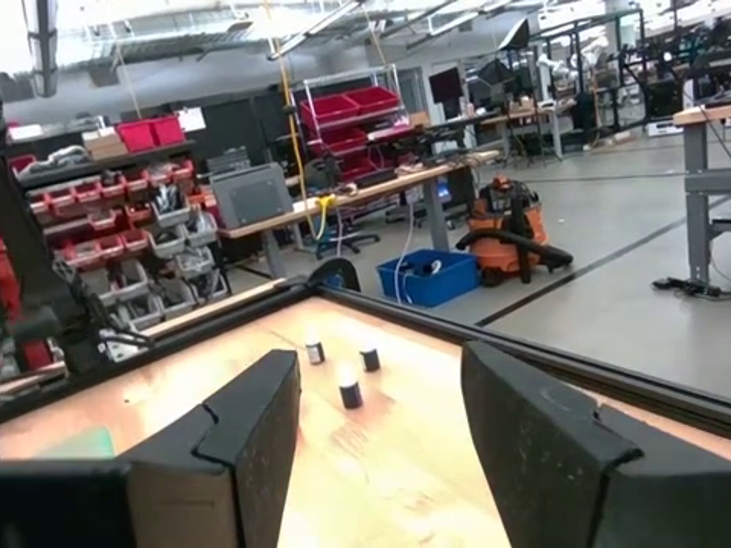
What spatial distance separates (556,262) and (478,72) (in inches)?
121.92

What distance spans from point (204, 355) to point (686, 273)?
268.4 centimetres

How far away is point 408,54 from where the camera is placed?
17.130 ft

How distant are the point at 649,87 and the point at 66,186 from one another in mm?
5592

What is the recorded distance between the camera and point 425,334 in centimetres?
59.7

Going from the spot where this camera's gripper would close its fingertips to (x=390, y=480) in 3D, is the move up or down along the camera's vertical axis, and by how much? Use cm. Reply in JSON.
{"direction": "down", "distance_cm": 13.6}

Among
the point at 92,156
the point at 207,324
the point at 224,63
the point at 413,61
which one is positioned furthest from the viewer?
the point at 413,61

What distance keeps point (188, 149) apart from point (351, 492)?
2.279 metres

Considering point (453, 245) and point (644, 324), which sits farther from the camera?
point (453, 245)

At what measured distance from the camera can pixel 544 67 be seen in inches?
210.00

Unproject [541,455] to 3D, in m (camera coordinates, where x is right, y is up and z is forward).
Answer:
(0.026, -0.027, 0.075)

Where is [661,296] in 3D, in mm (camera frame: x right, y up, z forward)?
(1399, -105, 2405)

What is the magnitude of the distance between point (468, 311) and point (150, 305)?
5.423 feet

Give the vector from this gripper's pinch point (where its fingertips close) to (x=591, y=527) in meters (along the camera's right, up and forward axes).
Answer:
(0.025, -0.013, -0.046)

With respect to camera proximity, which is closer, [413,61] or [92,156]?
[92,156]

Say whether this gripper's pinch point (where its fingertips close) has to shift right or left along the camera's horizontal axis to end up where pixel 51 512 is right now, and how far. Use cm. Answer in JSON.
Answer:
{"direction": "left", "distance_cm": 2.6}

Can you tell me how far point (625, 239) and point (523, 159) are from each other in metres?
2.979

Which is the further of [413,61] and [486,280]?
[413,61]

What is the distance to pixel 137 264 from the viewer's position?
2231 mm

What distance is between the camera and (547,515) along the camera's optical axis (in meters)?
0.073

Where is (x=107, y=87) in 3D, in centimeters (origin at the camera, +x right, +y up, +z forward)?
(-248.3, 179.2, 454.4)

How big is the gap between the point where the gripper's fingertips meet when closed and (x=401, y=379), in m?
0.409

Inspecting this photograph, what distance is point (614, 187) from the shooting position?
4697 millimetres

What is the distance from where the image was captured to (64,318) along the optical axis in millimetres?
623

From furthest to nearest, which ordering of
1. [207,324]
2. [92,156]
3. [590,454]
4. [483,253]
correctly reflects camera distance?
1. [483,253]
2. [92,156]
3. [207,324]
4. [590,454]

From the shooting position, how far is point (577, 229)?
3.735 metres

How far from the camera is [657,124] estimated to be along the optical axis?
18.227 feet
